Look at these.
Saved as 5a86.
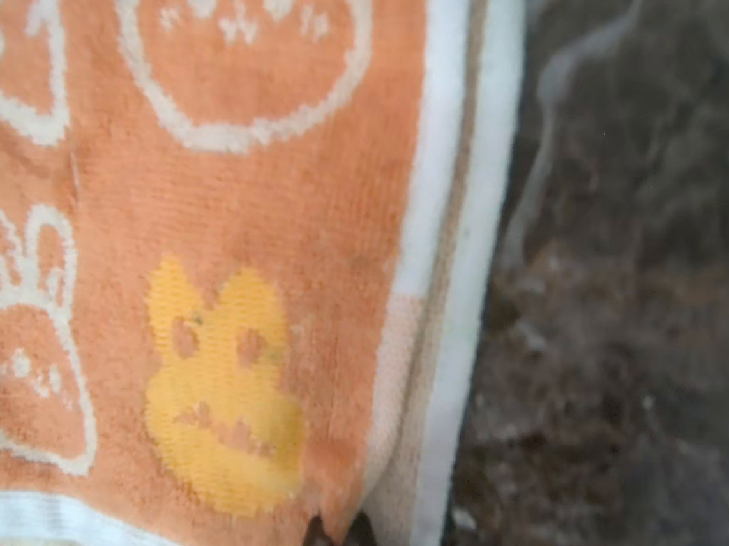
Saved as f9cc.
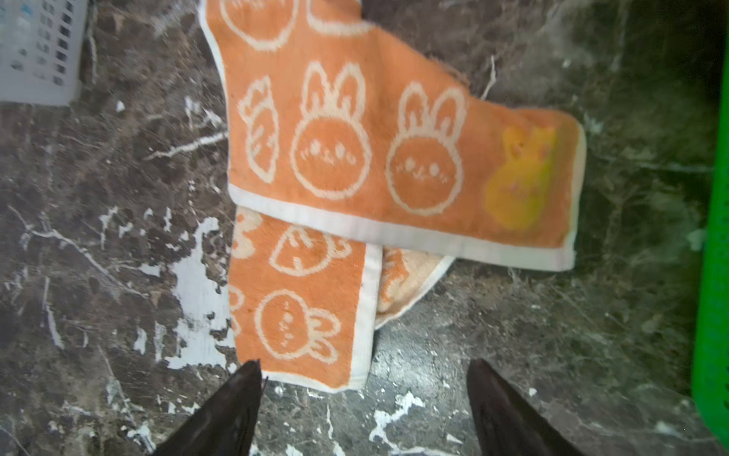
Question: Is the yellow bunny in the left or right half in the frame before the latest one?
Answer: left

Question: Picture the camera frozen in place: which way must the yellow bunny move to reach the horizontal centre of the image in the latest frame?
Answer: left

